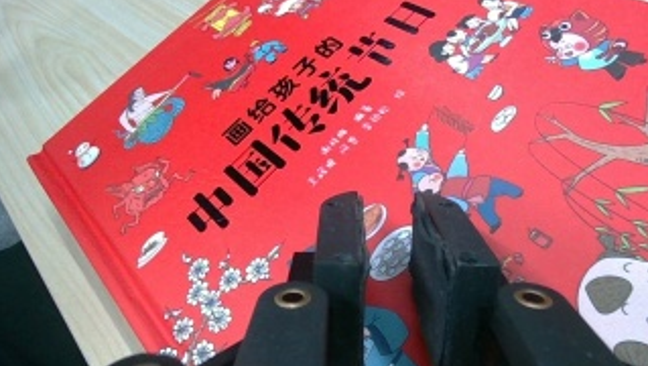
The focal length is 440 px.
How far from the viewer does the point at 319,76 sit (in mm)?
156

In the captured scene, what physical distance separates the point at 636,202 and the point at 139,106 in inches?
6.71

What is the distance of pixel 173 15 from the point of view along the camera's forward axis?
0.864 feet

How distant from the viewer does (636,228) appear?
97 millimetres

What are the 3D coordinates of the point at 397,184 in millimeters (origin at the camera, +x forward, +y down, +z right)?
(124, 0, 21)

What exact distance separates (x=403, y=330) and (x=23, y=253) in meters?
0.29

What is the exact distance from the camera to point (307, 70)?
159 millimetres

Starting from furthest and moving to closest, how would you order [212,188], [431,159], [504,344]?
[212,188], [431,159], [504,344]

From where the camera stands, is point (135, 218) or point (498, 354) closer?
point (498, 354)

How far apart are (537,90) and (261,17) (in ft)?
0.37

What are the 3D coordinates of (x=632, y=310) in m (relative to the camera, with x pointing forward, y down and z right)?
(0.090, 0.027, 0.066)

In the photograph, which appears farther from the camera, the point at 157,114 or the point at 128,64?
the point at 128,64

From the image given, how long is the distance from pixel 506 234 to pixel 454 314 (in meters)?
0.04

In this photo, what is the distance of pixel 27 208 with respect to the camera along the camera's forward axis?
0.702 ft

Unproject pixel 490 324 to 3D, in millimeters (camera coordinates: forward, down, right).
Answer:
(68, 22, 27)

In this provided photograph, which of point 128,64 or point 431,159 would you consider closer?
point 431,159

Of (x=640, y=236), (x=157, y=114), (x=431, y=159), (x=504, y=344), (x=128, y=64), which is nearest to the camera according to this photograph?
(x=504, y=344)

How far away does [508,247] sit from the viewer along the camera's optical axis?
10.5 centimetres

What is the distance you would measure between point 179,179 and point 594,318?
0.416ft

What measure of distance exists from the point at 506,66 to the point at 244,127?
0.09 meters

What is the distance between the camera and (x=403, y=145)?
0.427ft

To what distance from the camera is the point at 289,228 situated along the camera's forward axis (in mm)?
128

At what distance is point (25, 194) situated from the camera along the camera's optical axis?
0.22 metres
